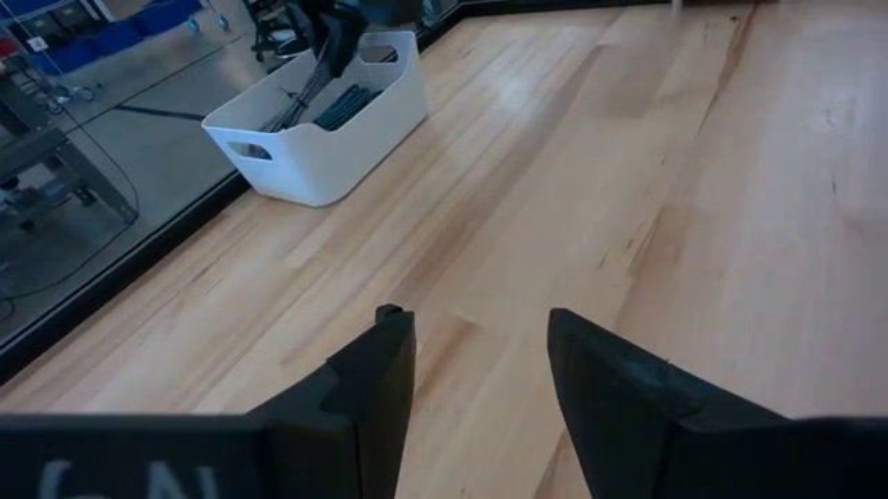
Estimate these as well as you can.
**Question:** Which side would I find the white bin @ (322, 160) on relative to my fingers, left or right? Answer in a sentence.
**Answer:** Compared with the jaws, the white bin is off to the left.

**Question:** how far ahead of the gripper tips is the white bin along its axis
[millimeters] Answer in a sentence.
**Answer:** The axial distance from the jaws to the white bin is 294 millimetres.

